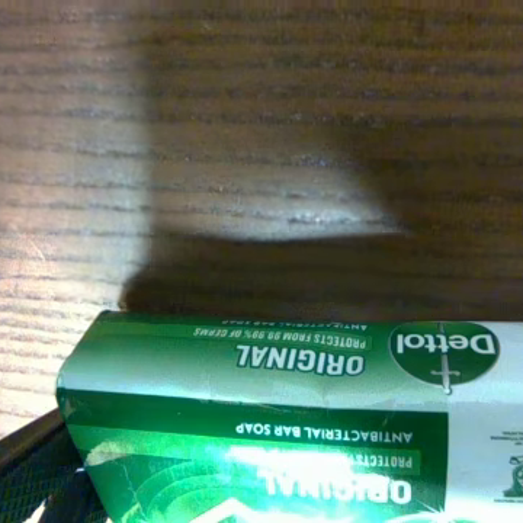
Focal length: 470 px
The gap from the gripper tips to the soap bar at (x=336, y=407) is around 3 cm.
